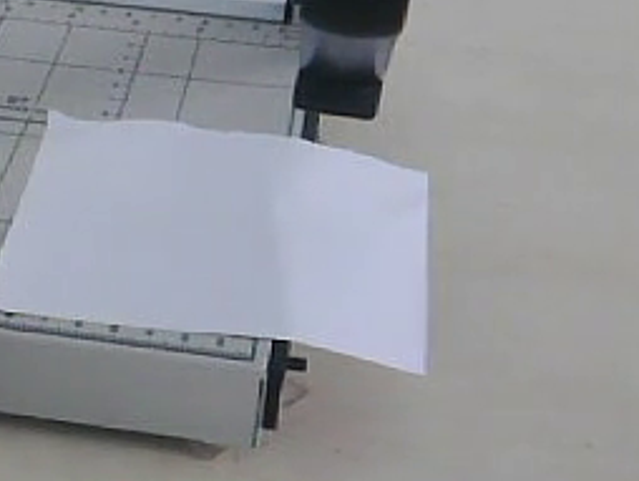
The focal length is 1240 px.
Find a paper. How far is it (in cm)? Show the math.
Location: (152, 225)
Endpoints: (18, 204), (426, 265)
Size in the image = sqrt((426 - 18)^2 + (265 - 204)^2) = 413 px
Actual size: about 13.0 cm
Depth = focal length * actual size / size in the image = 1240 * 13.0 / 413 = 39.0 cm
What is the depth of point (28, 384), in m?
0.357
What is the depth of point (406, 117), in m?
0.513
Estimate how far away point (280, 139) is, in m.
0.421
